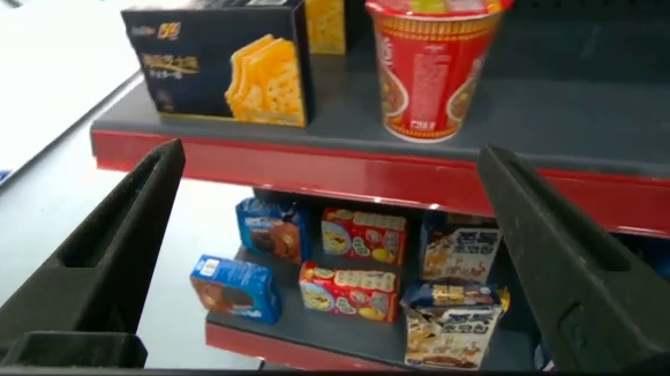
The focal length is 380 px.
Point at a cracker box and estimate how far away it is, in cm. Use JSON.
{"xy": [235, 286], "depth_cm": 54.3}
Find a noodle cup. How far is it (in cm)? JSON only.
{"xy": [435, 13], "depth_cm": 21.3}
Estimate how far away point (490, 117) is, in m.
0.296
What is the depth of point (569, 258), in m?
0.083
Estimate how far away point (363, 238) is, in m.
0.612
